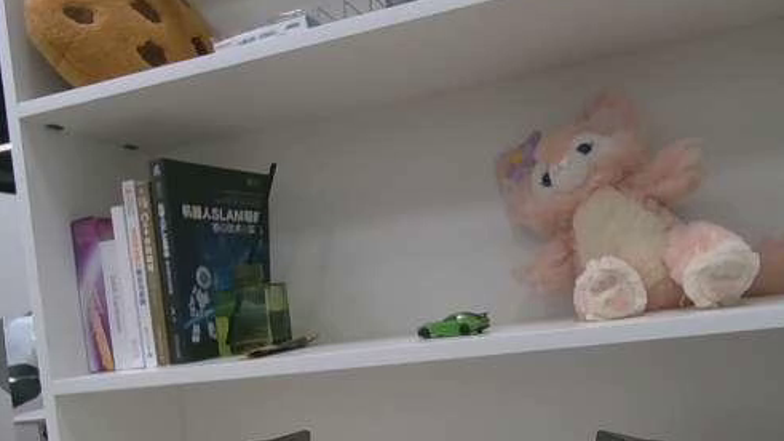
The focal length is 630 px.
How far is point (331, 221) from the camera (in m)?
0.92
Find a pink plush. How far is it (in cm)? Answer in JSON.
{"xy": [618, 219], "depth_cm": 70.0}
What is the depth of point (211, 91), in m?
0.76
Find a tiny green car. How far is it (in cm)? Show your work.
Pixel: (454, 326)
Edges: (418, 328), (490, 321)
Size in the image = sqrt((490 - 418)^2 + (328 - 321)^2) = 72 px
Real size: about 7.9 cm
Depth = focal length * real size / size in the image = 630 * 7.9 / 72 = 69.1 cm
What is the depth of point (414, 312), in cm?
88.9
